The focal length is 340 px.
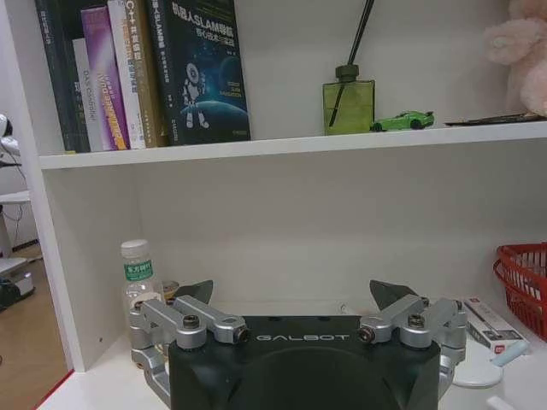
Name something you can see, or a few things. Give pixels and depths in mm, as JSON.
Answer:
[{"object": "green label", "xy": [136, 277], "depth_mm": 522}, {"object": "tiny green toy car", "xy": [401, 121], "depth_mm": 452}, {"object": "white shelf", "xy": [291, 145], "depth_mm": 413}]

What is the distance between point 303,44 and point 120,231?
19.20 inches

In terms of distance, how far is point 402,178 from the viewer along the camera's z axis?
66.6 cm

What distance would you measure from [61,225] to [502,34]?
700mm

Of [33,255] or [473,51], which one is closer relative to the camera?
[473,51]

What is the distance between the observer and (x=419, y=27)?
600 millimetres

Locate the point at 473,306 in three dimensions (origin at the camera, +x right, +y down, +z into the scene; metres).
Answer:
(0.361, 0.170, 0.633)

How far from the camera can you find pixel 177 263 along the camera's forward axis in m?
0.753

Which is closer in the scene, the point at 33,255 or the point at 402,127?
the point at 402,127

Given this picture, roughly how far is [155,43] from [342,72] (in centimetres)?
30.6

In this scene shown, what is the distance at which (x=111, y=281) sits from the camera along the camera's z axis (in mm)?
623

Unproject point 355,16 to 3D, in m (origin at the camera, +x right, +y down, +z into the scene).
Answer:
(0.141, -0.346, 0.604)

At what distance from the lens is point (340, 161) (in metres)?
0.669

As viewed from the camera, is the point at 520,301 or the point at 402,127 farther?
the point at 520,301

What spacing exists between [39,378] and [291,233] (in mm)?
1697

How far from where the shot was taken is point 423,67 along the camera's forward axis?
0.615m

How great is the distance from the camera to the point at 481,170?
647 mm

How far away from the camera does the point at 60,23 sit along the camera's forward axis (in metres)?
0.493
